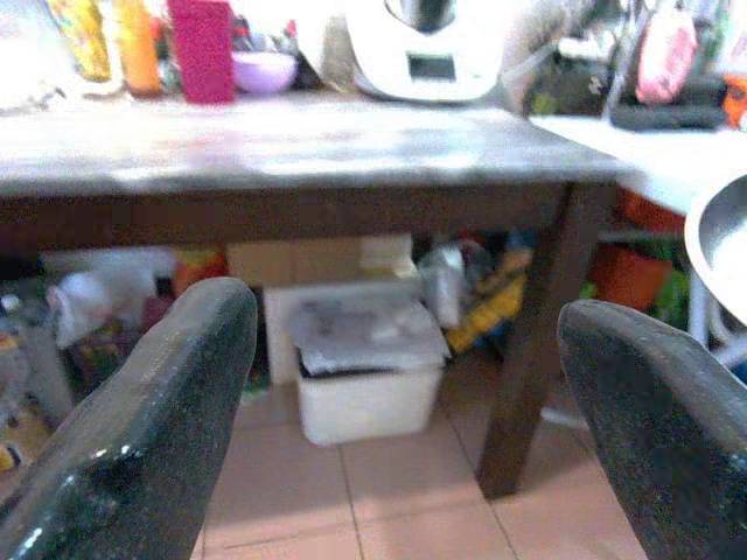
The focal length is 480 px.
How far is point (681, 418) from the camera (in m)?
0.066
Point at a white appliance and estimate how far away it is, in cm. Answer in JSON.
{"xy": [445, 55], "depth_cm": 85.9}
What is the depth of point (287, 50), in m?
0.981
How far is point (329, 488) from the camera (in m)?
0.956
